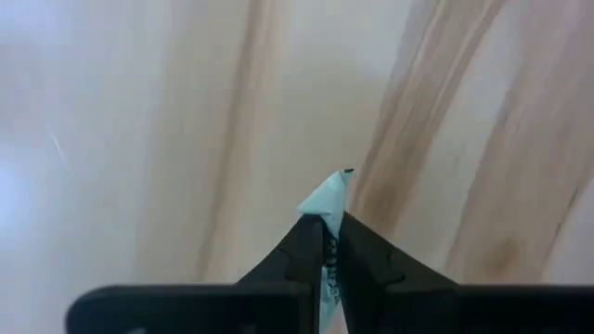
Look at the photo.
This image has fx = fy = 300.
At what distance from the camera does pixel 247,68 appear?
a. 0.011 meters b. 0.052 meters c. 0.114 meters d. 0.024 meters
c. 0.114 meters
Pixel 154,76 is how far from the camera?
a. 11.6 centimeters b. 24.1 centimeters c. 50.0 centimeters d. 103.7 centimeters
a. 11.6 centimeters
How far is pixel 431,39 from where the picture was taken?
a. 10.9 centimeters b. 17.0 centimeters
a. 10.9 centimeters
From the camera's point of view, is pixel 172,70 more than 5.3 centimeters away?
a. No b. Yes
b. Yes
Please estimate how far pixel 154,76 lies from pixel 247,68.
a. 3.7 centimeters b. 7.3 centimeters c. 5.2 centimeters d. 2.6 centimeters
a. 3.7 centimeters
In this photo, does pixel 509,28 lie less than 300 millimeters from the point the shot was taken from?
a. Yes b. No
a. Yes
